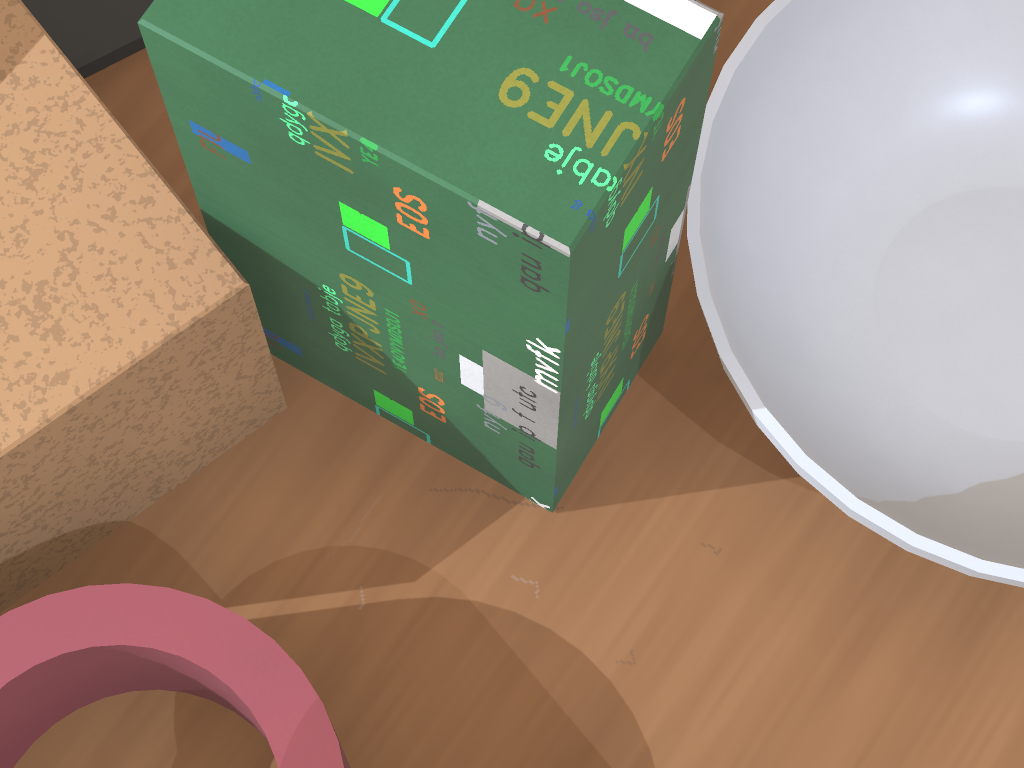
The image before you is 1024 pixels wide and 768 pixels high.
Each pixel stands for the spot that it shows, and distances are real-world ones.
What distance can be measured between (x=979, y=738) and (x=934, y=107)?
0.545 feet

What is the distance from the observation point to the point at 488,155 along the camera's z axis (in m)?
0.357

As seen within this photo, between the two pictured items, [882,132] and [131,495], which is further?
[882,132]

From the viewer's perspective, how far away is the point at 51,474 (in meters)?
0.445

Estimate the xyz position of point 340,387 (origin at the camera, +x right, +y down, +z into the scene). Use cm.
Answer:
(-4.4, 0.1, 50.6)

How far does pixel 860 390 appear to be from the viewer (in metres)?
0.505

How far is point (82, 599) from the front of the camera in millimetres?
443

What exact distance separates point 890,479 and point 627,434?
0.221ft

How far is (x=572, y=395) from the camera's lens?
1.422 feet

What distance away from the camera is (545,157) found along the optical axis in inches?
14.07

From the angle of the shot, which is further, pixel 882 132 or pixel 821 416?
pixel 882 132

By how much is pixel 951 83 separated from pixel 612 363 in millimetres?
135

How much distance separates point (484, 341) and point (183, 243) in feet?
0.241

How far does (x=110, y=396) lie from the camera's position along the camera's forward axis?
433mm

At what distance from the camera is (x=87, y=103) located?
1.474 ft

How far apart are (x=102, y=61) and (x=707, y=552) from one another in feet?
0.691

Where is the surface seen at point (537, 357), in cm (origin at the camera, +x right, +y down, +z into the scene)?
(0.5, -0.5, 40.7)

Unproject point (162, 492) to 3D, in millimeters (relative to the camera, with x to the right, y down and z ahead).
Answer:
(-88, 27, 498)

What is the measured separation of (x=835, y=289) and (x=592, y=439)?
77mm

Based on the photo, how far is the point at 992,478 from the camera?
0.497 meters
